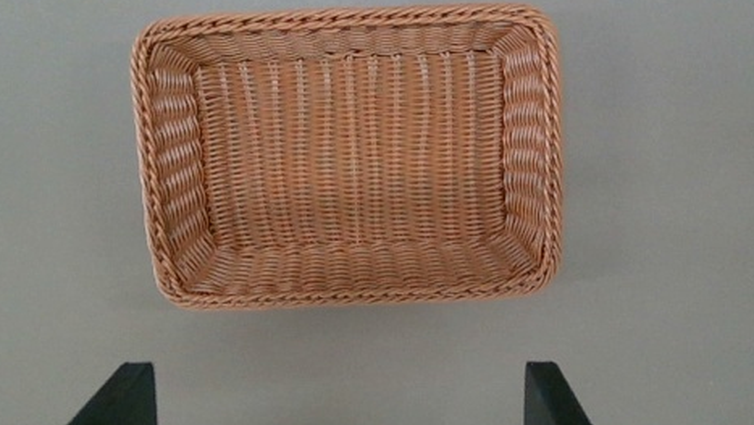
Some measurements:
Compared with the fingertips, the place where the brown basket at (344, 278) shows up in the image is higher.
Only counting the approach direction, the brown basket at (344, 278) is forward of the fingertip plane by 14.6 in.
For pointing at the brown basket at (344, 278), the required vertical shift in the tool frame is down.
